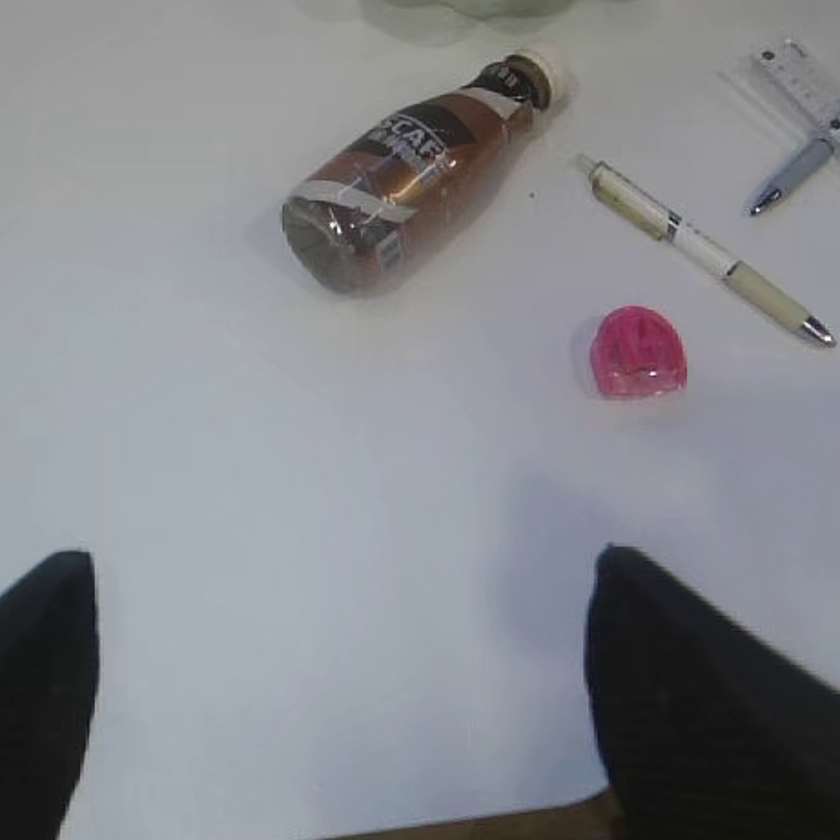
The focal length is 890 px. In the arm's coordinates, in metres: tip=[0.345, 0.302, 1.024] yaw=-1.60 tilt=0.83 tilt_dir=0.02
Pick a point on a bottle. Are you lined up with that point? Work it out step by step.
Bottle: pixel (405, 172)
Where the gripper would land, going straight down: (364, 752)
Error right in the image: about 0.022 m
Error up in the image: about 0.237 m
Image right, in the arm's axes = (cos(yaw), sin(yaw)) = (cos(-1.60), sin(-1.60)) = (-0.029, -1.000)
Image up, in the arm's axes = (-sin(yaw), cos(yaw)) = (1.000, -0.029)
Move = error right * image right + error up * image up = 0.022 * (-0.029, -1.000) + 0.237 * (1.000, -0.029) = (0.236, -0.029) m
Target = tip + move = (0.345, 0.302) + (0.236, -0.029) = (0.581, 0.273) m
Distance to move = sqrt(0.236^2 + (-0.029)^2) = 0.238 m
Lined up (within 0.02 m)? 0.238 >= 0.02, so no
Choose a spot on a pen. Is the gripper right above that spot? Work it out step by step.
Pen: pixel (706, 250)
Where the gripper would land, going straight down: (364, 752)
Error right in the image: about 0.165 m
Error up in the image: about 0.220 m
Image right, in the arm's axes = (cos(yaw), sin(yaw)) = (cos(-1.60), sin(-1.60)) = (-0.029, -1.000)
Image up, in the arm's axes = (-sin(yaw), cos(yaw)) = (1.000, -0.029)
Move = error right * image right + error up * image up = 0.165 * (-0.029, -1.000) + 0.220 * (1.000, -0.029) = (0.215, -0.171) m
Target = tip + move = (0.345, 0.302) + (0.215, -0.171) = (0.560, 0.131) m
Distance to move = sqrt(0.215^2 + (-0.171)^2) = 0.275 m
Lined up (within 0.02 m)? 0.275 >= 0.02, so no
